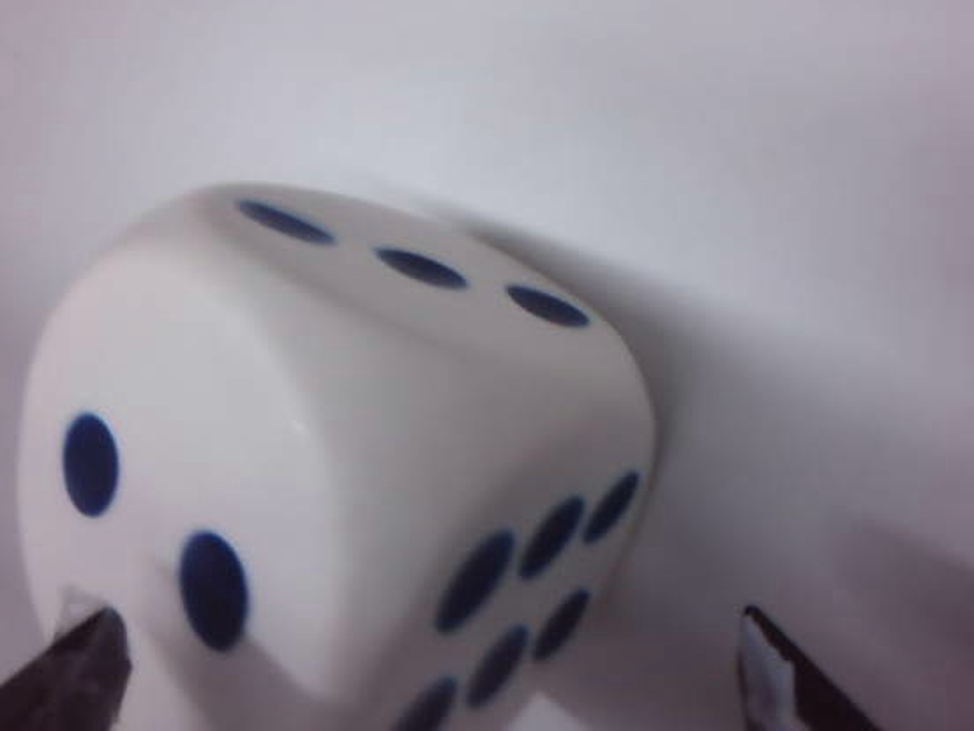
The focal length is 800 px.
Distance from the jaw tips to the dice located at (343, 452) along the approach axis? Give it in cm.
Looks like 1.5 cm.
I'm aiming for the dice located at (343, 452): left or right from here?
Pretty sure it's left.
